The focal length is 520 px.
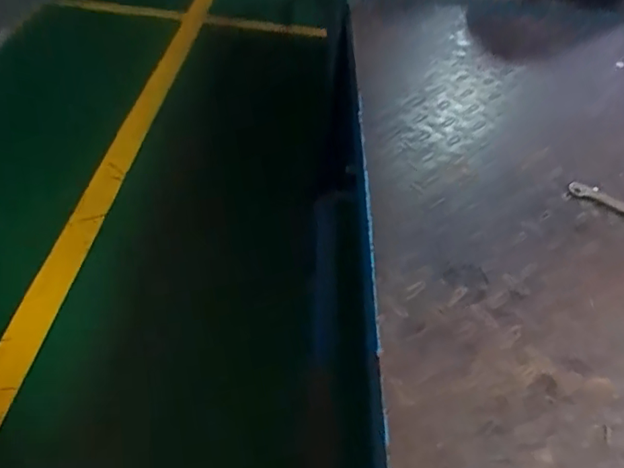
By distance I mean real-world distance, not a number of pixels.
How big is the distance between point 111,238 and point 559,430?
62.1 centimetres

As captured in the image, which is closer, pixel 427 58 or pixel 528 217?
pixel 528 217

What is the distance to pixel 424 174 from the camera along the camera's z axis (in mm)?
606

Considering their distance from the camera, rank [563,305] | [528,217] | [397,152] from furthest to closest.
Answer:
[397,152] > [528,217] > [563,305]

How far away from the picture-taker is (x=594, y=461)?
1.216 ft

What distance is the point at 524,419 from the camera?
0.38 m

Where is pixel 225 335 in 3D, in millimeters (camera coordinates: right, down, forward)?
(-151, 178, 898)

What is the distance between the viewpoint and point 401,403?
0.38 m

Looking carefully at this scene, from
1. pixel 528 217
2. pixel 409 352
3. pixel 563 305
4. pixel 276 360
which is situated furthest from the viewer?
pixel 276 360

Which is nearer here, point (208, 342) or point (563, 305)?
point (563, 305)

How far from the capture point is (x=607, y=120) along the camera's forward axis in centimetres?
71.9

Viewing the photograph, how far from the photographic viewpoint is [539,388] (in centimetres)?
40.6

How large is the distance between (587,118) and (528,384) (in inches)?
18.51

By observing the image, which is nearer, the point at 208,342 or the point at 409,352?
the point at 409,352

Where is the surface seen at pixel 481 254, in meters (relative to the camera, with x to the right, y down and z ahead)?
(0.165, 0.020, 0.507)

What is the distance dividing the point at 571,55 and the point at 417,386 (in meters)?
0.72

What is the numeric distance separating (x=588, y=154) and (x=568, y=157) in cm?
3.1

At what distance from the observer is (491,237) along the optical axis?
0.53 meters

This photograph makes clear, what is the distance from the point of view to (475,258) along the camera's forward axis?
503 millimetres

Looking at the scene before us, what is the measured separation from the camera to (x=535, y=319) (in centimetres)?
45.5

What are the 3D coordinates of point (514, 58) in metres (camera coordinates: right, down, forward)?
(0.326, -0.283, 0.840)

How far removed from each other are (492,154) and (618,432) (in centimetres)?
34.2

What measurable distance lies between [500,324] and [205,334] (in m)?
0.56
